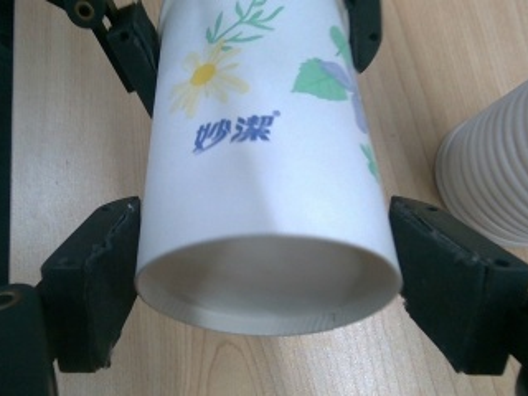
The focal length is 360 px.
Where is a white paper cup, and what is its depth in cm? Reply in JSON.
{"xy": [279, 103], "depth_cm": 6.5}
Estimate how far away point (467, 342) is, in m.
0.068
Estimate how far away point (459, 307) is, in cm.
6.9
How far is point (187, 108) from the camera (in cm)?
7.1
